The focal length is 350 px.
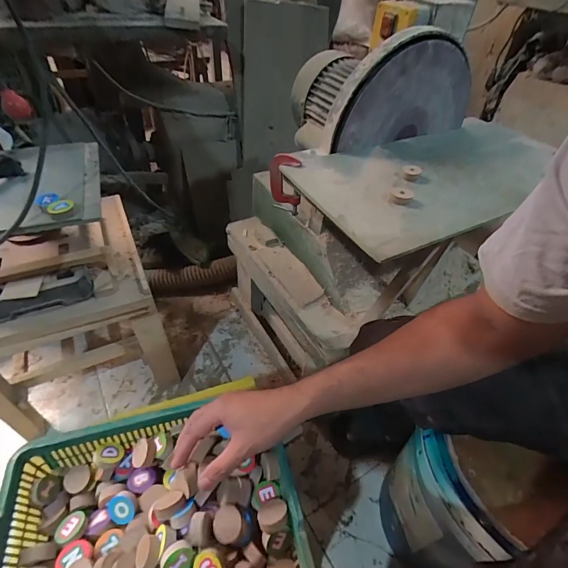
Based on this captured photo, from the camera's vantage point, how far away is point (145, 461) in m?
0.403

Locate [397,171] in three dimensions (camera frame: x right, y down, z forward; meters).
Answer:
(0.171, -0.170, 0.524)

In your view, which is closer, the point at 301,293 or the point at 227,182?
the point at 301,293

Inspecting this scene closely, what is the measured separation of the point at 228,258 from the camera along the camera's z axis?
44.10 inches

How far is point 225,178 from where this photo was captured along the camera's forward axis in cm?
116.3

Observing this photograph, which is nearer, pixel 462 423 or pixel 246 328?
pixel 462 423

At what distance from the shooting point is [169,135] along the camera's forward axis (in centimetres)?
118.4

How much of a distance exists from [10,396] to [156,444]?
1.593 ft

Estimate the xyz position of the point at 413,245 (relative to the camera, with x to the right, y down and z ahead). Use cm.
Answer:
(14.9, -4.4, 39.7)

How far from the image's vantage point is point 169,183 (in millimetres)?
1229

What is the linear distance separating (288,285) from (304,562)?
47.4cm

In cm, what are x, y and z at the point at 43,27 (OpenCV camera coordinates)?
(-52.8, -56.4, 76.1)

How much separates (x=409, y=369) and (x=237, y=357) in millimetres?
700

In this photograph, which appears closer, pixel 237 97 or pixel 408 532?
pixel 408 532

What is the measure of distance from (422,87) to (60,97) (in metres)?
0.931

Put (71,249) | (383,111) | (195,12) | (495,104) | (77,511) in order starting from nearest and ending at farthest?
1. (77,511)
2. (383,111)
3. (71,249)
4. (195,12)
5. (495,104)

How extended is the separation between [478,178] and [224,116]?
2.921 feet

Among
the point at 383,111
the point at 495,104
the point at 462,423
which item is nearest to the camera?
the point at 462,423

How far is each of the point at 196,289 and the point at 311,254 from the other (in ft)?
1.832

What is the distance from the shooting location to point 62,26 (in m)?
0.764

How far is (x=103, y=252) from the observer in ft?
2.089

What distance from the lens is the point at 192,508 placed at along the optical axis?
0.353 metres

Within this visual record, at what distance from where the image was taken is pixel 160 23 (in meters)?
0.832
